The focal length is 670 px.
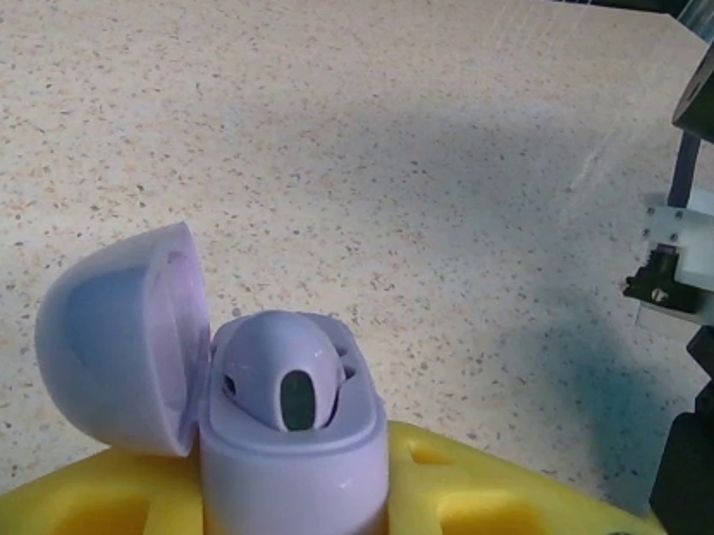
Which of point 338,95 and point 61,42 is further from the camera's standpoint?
point 338,95

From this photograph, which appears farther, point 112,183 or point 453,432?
point 112,183

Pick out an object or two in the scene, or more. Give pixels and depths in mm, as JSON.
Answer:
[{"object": "purple charging case", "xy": [291, 463], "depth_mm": 65}]

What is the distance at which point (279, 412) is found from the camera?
0.068 meters

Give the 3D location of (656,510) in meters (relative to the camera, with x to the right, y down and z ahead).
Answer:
(0.106, 0.086, 0.257)

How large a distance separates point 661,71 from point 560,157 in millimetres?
262

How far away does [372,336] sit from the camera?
305 millimetres

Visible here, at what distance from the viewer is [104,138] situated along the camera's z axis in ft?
1.092

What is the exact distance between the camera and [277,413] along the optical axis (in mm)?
68

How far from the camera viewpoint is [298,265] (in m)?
0.319

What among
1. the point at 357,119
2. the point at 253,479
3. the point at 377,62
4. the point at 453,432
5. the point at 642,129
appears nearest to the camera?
the point at 253,479

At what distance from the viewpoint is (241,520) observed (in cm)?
6.8

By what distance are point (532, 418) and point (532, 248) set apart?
0.383 ft

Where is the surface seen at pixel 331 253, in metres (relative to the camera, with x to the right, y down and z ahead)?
(-0.013, -0.007, 0.333)

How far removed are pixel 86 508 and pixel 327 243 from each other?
0.270m

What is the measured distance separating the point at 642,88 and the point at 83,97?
0.485 meters

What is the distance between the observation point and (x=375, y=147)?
0.408 meters

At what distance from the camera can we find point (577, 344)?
0.347 meters
